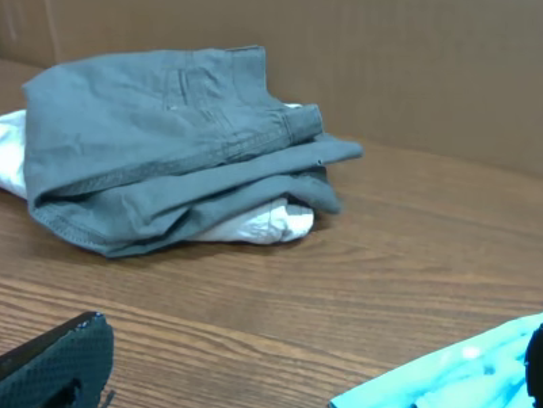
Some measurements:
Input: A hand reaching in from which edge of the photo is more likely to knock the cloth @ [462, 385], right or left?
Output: Right
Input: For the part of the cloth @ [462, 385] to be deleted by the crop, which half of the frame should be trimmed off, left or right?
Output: Right
